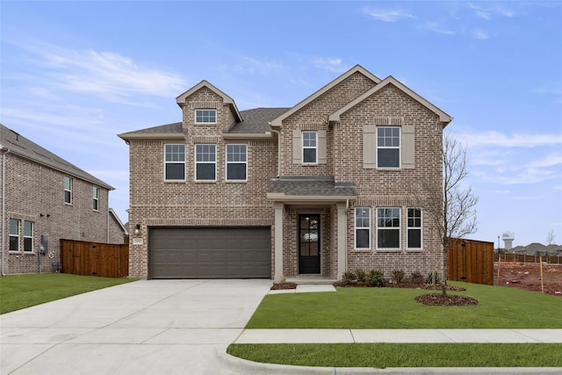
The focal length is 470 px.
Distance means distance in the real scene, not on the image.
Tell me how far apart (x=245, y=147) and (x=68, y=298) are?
9.30 m

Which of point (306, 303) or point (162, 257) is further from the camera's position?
point (162, 257)

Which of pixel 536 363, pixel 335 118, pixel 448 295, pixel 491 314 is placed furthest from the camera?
pixel 335 118

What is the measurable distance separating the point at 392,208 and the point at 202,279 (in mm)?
8551

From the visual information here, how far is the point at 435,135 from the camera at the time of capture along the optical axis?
59.9 feet

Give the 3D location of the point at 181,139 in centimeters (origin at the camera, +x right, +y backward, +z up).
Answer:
(-431, -2047, 209)

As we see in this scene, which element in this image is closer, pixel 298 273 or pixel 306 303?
pixel 306 303

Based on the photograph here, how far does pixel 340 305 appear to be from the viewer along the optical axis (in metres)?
12.3

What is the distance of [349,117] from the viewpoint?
18297 mm

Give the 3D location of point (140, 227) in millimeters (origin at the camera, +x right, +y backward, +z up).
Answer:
(-6071, -20500, -1751)

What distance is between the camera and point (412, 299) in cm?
1330

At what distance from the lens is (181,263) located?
2067cm

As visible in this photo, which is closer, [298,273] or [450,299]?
[450,299]

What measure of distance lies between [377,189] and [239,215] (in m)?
6.00

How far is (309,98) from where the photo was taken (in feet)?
62.8

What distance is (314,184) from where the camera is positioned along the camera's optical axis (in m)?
18.2

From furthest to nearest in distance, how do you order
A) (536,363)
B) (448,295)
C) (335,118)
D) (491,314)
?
(335,118) → (448,295) → (491,314) → (536,363)

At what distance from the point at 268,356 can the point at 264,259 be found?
13.3 metres

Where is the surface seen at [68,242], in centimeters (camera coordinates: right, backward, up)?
(-1106, -2456, -287)

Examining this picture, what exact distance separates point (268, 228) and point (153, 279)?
5467 millimetres

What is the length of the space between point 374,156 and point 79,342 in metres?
12.7

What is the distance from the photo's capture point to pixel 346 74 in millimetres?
19688

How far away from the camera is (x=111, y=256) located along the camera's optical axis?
2220 centimetres
